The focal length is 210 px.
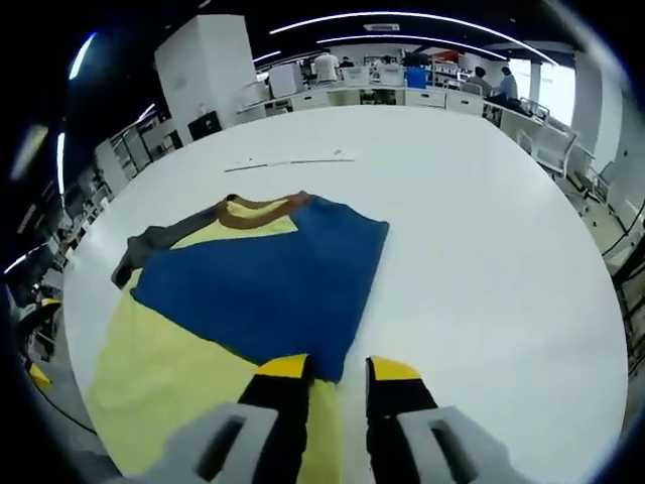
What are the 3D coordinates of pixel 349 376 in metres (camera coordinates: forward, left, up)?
(0.123, -0.011, -0.077)

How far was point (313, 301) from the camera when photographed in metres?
0.158

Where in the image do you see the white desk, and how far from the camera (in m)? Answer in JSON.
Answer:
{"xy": [483, 231], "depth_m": 0.187}

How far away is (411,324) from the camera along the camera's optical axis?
14.1 centimetres

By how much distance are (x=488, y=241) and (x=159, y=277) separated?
379 millimetres

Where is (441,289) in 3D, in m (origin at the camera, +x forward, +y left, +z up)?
(0.154, -0.087, -0.025)

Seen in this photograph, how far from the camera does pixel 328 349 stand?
13.2 cm

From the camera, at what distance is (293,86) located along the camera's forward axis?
1.648 meters

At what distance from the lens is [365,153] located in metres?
0.341

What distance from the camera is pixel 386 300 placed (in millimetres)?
156

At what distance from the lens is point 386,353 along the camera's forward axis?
13.0 centimetres

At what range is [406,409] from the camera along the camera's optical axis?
0.198 feet

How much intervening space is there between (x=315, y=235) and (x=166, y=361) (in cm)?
19.7

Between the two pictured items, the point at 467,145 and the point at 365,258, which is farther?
the point at 467,145

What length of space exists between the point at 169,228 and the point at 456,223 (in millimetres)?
425

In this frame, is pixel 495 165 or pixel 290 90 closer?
pixel 495 165

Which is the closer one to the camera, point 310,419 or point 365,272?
point 310,419

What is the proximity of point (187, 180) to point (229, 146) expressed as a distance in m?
0.214
